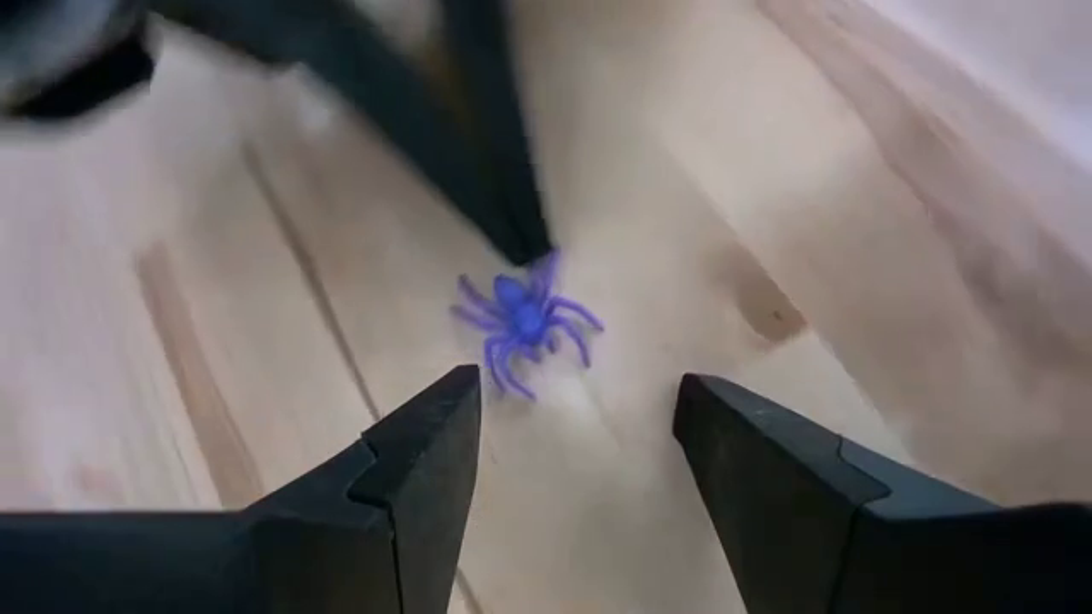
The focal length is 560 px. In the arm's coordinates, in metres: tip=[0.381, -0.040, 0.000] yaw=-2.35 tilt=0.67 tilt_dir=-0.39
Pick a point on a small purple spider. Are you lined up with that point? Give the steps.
Small purple spider: pixel (521, 319)
Spot straight below the gripper: (597, 398)
Error right in the picture ≈ -0.015 m
Error up in the picture ≈ 0.017 m
Picture right, in the arm's axes = (cos(yaw), sin(yaw)) = (cos(-2.35), sin(-2.35)) = (-0.703, -0.711)
Picture up, in the arm's axes = (-sin(yaw), cos(yaw)) = (0.711, -0.703)
Move = error right · picture right + error up · picture up = -0.015 · (-0.703, -0.711) + 0.017 · (0.711, -0.703) = (0.023, -0.001) m
Target = tip + move = (0.381, -0.040) + (0.023, -0.001) = (0.404, -0.041) m
Length of the move = √(0.023² + (-0.001)²) = 0.023 m
Lined up (within 0.02 m)? 0.023 ≥ 0.02, so no
